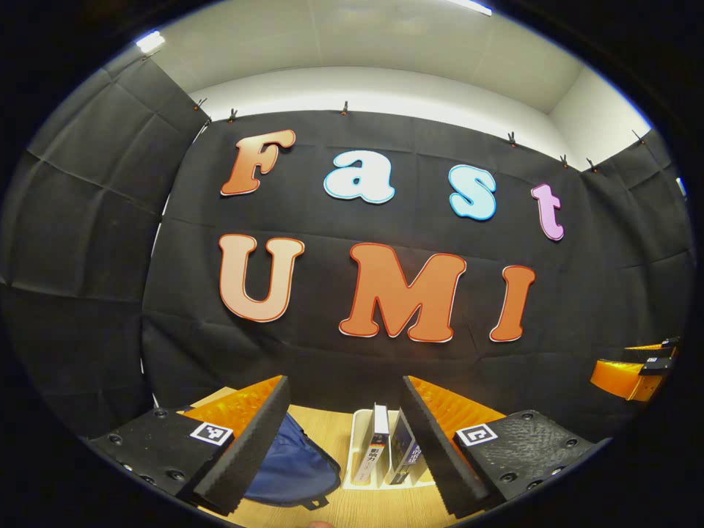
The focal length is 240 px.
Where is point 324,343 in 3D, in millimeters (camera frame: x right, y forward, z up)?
(-89, 730, -298)

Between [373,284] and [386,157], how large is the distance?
539mm

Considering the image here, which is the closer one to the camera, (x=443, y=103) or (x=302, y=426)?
(x=302, y=426)

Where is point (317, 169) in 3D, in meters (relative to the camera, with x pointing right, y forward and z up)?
(-0.124, 0.787, 0.395)

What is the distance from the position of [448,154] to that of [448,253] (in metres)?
0.465

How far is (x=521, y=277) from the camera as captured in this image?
2.202 feet

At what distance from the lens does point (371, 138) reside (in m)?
0.819

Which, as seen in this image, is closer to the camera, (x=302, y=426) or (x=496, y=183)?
(x=302, y=426)

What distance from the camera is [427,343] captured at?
0.721 meters

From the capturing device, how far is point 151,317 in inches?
26.07

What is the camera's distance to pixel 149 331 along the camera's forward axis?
65.7 cm

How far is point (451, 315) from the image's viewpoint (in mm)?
705

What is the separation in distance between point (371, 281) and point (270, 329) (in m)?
0.388

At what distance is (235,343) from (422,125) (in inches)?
49.06

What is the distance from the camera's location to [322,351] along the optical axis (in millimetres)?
735

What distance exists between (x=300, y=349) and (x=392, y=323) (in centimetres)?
32.7

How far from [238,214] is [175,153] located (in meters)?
0.497

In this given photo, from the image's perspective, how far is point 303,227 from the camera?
2.485 ft

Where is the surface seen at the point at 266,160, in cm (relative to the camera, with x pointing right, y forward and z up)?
(-32.3, 77.6, 45.3)

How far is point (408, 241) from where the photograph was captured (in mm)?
756

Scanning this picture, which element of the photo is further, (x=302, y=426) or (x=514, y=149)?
(x=514, y=149)
